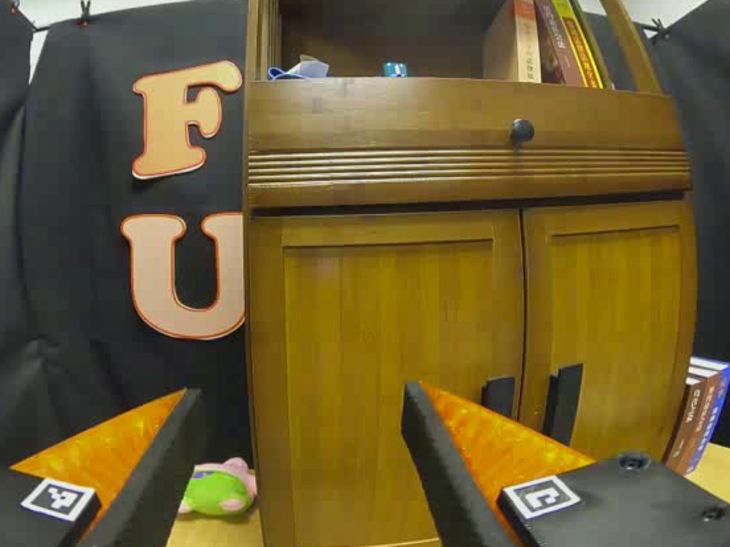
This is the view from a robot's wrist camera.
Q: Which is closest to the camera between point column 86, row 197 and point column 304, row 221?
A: Point column 304, row 221
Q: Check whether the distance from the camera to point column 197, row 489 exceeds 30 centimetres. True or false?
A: True
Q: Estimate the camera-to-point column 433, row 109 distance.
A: 41.6 centimetres
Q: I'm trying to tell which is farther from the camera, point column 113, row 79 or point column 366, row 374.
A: Point column 113, row 79
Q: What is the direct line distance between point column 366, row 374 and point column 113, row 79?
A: 103.9 centimetres
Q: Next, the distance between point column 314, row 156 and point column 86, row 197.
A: 77.9 centimetres
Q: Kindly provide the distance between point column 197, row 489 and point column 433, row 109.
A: 77.9 centimetres
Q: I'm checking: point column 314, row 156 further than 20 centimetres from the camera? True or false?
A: True
